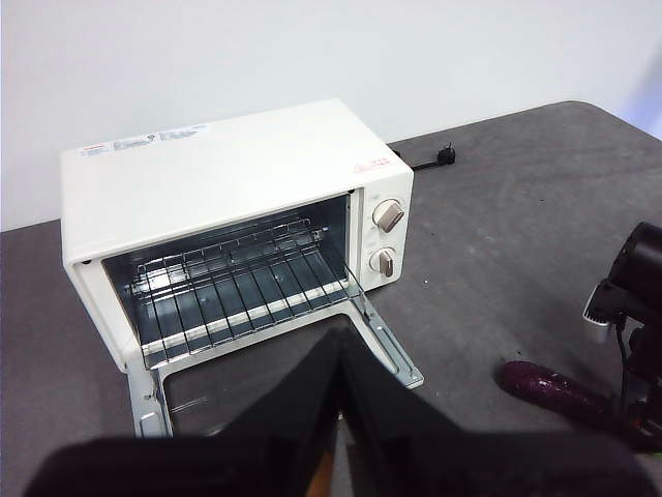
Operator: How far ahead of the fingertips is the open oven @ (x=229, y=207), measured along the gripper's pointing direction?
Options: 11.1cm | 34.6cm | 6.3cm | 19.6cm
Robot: 34.6cm
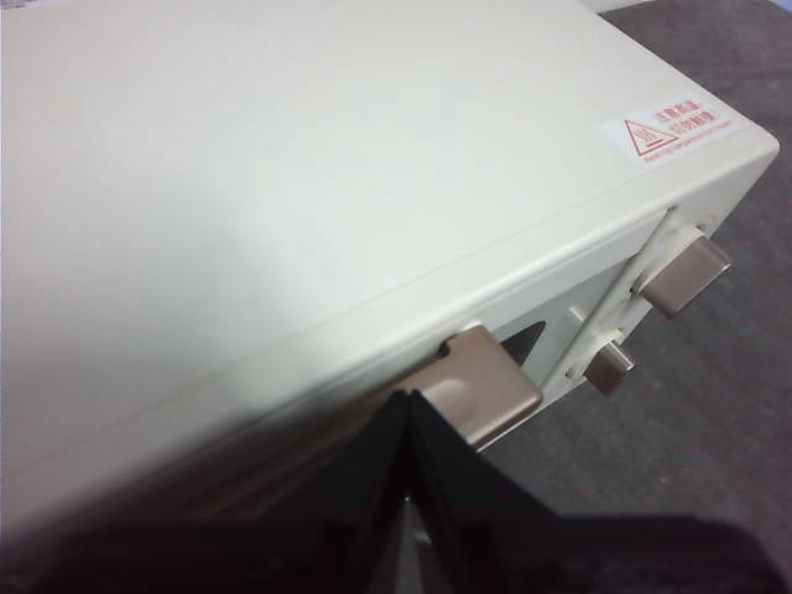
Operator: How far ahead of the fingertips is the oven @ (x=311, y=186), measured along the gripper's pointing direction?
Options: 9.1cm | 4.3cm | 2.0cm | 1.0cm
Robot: 4.3cm
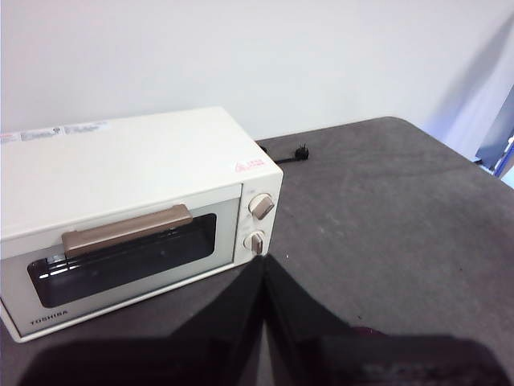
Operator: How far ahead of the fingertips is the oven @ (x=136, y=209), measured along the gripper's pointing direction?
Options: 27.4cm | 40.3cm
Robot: 27.4cm
